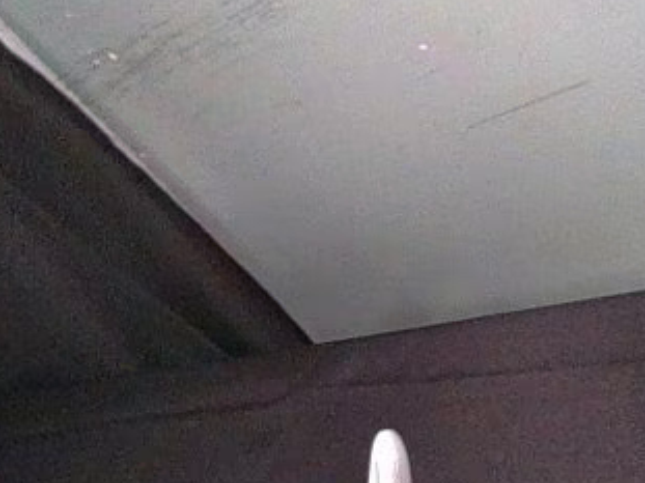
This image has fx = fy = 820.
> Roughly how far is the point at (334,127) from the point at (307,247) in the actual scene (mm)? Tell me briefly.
Around 207 millimeters.
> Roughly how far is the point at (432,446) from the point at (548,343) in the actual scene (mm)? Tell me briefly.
Around 78 millimeters.
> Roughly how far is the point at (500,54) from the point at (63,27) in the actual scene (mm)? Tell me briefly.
Around 472 millimeters.
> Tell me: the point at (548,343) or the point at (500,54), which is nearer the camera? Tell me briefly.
The point at (548,343) is the nearer one.
